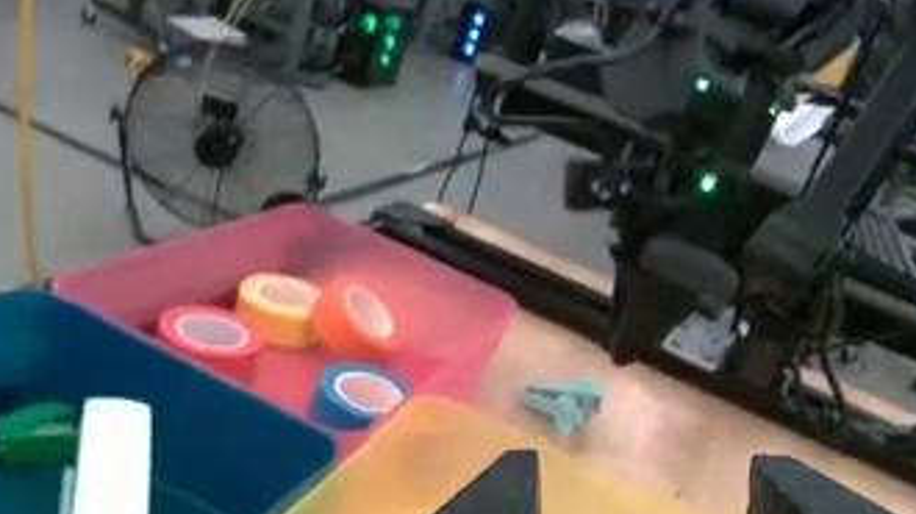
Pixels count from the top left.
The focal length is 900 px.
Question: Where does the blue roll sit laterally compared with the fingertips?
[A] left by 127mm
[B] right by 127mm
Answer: [A] left by 127mm

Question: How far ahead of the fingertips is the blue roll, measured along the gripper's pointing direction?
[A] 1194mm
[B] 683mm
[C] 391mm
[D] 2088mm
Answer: [C] 391mm

